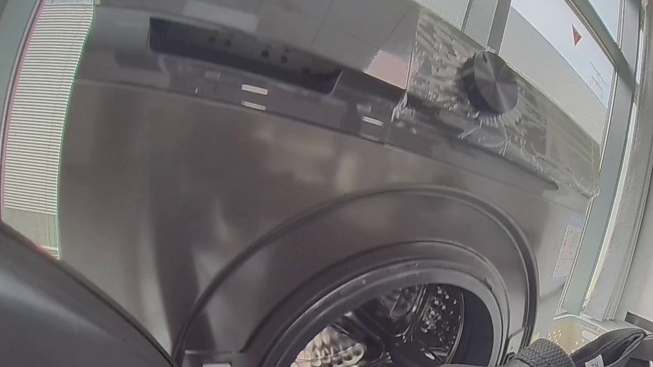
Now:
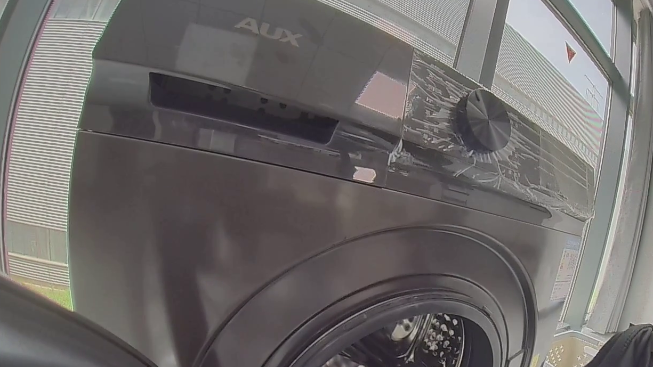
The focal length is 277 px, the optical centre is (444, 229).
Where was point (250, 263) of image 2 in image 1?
[245, 218]
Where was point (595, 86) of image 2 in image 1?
[599, 73]
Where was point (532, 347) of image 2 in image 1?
[532, 326]
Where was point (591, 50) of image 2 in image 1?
[598, 34]
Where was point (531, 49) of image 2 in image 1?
[536, 33]
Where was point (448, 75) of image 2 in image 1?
[455, 35]
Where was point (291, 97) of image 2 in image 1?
[294, 45]
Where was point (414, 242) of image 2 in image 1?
[417, 205]
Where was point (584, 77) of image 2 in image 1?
[589, 64]
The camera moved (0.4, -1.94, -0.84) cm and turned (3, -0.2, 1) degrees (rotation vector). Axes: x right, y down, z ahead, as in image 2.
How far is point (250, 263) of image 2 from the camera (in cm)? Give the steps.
Same point in image 1: (245, 218)
Lens distortion: too large to triangulate
Depth by eye ≈ 16.2 cm
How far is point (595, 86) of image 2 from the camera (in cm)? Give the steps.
Same point in image 1: (599, 73)
Lens distortion: too large to triangulate
Depth by eye ≈ 168.8 cm
